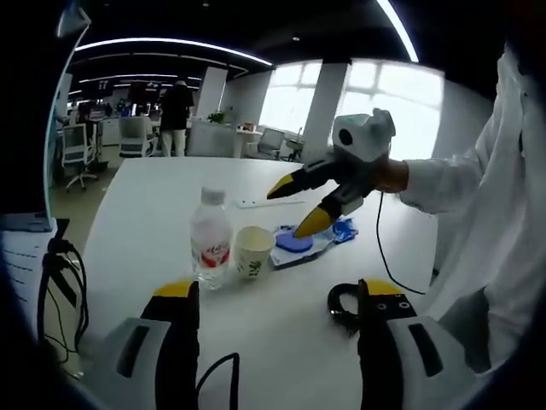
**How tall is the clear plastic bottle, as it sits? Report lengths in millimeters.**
In this pose, the height of the clear plastic bottle is 170 mm.

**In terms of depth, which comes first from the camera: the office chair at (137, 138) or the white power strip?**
Checking the office chair at (137, 138) against the white power strip, the one with less depth is the white power strip.

